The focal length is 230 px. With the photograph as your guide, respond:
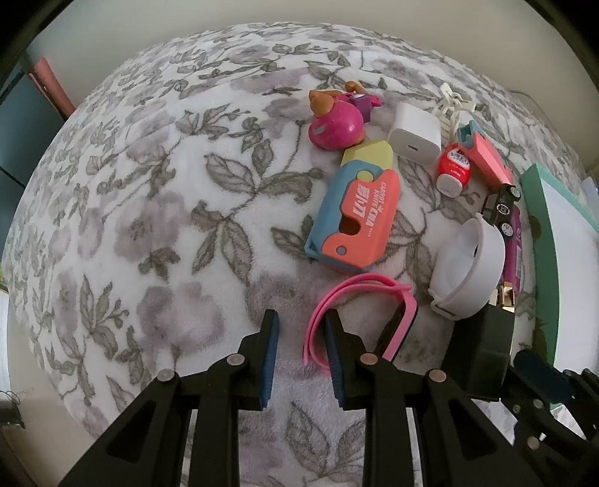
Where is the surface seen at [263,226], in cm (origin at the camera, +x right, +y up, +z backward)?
(-2.2, 1.9, -14.4)

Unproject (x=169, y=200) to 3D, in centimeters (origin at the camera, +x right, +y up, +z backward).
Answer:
(-9.9, 4.4, -15.4)

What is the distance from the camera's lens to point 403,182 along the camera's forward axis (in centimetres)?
15.0

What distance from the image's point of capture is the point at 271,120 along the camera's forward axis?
173 mm

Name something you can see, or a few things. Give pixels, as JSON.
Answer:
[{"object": "pink band", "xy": [355, 299]}]

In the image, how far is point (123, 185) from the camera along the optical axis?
164mm

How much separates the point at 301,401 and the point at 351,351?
55mm

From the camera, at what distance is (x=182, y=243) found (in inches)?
5.62

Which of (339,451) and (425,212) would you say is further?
(425,212)

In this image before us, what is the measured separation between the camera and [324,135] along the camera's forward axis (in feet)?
0.459

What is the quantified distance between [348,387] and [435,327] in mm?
87

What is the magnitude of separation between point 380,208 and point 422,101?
17.6cm

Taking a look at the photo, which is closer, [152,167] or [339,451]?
[339,451]

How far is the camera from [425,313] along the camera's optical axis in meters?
0.124

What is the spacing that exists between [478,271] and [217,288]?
5.71 inches

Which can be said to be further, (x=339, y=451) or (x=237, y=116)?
(x=237, y=116)

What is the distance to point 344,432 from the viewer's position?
10.5 cm

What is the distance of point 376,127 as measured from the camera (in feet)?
0.547
